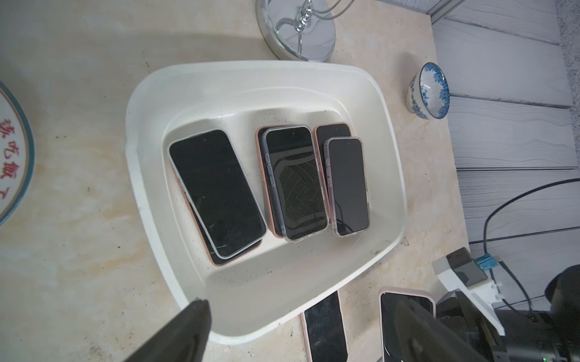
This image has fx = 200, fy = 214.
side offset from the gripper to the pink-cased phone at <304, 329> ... 1.5 centimeters right
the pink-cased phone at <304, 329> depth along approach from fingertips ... 13.1 centimeters
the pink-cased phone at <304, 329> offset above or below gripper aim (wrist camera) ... 24.4 centimeters down
